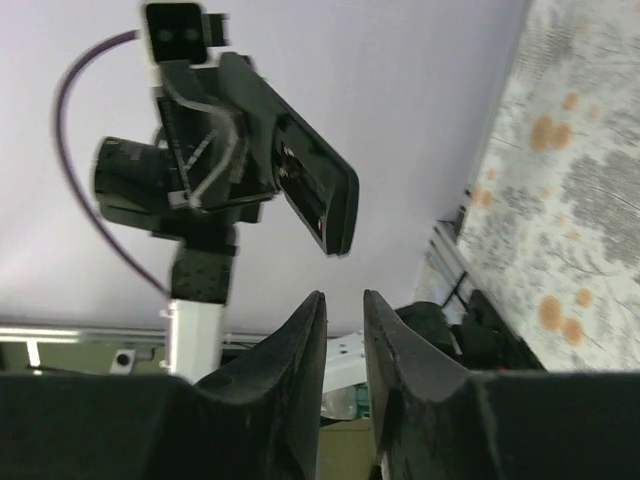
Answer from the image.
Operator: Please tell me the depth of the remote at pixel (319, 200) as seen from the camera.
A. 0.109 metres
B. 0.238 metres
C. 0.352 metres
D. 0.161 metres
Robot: D
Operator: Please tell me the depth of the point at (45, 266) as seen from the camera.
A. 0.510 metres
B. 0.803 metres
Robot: B
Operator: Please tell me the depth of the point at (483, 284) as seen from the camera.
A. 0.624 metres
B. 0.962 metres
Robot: A
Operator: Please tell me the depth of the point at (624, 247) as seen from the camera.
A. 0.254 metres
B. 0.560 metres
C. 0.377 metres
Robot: C
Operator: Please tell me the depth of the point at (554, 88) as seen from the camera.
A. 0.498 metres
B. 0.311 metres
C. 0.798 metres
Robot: A
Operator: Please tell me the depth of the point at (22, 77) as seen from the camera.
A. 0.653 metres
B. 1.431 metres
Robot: A
